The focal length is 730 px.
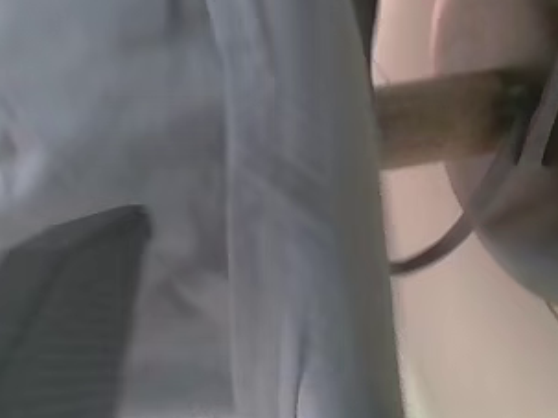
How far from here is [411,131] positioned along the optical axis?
23.9cm

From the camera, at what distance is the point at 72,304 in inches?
3.06

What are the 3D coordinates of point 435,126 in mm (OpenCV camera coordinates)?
(53, -28, 241)

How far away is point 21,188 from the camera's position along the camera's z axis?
0.467ft

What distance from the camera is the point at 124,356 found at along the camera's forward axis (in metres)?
0.09

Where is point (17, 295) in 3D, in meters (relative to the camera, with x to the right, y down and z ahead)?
(-0.025, 0.008, 0.073)

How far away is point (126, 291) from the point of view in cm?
9.4

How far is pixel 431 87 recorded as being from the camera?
246 millimetres

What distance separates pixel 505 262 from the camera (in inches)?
11.39

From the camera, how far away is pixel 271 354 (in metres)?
0.11

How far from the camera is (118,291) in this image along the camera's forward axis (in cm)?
9.1
